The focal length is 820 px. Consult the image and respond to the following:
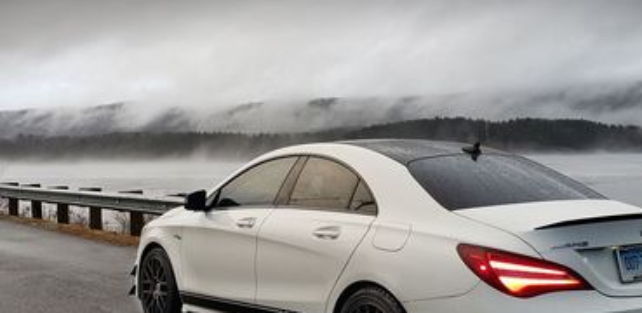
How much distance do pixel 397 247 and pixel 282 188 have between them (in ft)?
4.48

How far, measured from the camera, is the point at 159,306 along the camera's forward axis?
623cm

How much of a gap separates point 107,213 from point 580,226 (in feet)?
85.2

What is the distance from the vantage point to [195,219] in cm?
593

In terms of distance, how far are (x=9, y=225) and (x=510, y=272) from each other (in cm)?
1484

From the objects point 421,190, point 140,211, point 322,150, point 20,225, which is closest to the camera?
point 421,190

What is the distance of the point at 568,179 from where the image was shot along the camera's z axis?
16.1 ft

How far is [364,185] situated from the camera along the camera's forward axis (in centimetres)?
458

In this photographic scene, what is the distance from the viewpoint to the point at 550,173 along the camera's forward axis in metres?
5.01

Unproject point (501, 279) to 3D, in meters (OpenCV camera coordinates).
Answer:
(0.81, 0.55, 3.62)

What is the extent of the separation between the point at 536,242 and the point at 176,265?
3.12m

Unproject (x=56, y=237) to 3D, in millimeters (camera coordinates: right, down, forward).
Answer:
(-4494, 1377, 13893)

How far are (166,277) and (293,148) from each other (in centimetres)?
158

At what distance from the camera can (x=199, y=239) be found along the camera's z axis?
5756mm

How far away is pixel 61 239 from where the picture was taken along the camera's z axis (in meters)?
13.6

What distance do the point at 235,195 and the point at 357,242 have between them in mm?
1643

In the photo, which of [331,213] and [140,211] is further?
[140,211]

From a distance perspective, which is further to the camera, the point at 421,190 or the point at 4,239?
the point at 4,239

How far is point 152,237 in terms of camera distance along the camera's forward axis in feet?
21.0

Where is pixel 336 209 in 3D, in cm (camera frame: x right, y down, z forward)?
(9, 30, 466)

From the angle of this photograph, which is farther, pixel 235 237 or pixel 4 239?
pixel 4 239

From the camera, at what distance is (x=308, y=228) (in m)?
4.71

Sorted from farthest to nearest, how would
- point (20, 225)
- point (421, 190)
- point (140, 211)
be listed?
point (20, 225) → point (140, 211) → point (421, 190)
